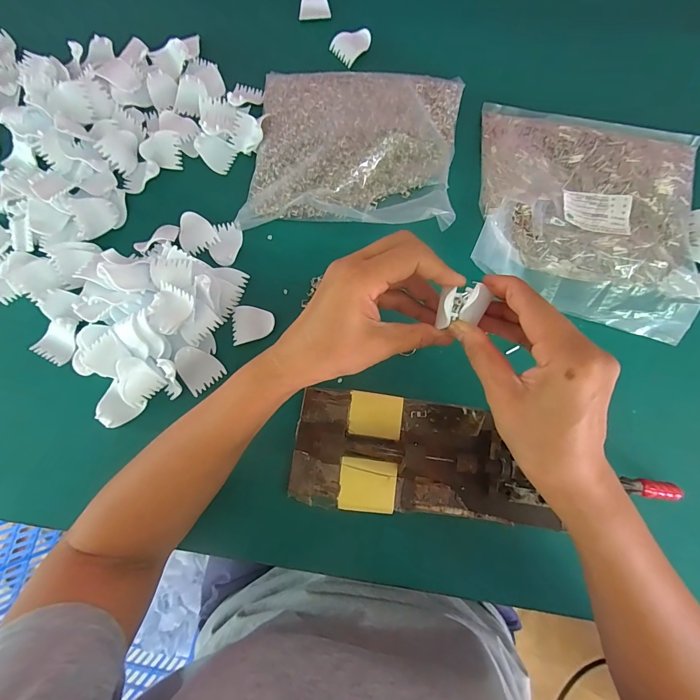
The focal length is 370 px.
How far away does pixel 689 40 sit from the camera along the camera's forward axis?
47.3 cm

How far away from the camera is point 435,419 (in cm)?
35.4

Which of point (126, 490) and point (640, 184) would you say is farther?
point (640, 184)

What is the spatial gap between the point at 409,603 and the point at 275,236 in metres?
0.404

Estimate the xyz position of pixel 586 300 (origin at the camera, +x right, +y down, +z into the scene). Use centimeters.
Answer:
(24.0, -5.0, 37.2)

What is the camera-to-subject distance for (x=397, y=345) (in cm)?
26.0

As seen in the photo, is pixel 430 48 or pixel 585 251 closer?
pixel 585 251

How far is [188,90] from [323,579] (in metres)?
0.568

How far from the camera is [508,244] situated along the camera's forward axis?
1.253 ft

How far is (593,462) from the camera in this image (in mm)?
218

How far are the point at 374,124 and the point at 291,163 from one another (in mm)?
105

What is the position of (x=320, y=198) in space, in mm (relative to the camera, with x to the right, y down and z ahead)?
(-33, -166, 402)

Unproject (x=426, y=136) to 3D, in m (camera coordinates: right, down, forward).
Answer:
(0.084, -0.235, 0.403)

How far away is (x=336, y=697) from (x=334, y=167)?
44.6 centimetres

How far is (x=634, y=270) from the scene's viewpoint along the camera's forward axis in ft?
1.222

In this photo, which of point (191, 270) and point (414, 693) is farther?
point (191, 270)

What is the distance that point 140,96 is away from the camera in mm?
440

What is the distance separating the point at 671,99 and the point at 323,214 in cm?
47.9

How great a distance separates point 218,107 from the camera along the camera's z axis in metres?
0.429

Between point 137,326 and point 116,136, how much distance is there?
23.7cm

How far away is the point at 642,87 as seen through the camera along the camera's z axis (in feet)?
1.579

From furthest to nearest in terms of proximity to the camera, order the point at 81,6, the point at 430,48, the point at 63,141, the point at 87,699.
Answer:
the point at 81,6 > the point at 430,48 > the point at 63,141 > the point at 87,699

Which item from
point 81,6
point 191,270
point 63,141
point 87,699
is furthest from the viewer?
point 81,6
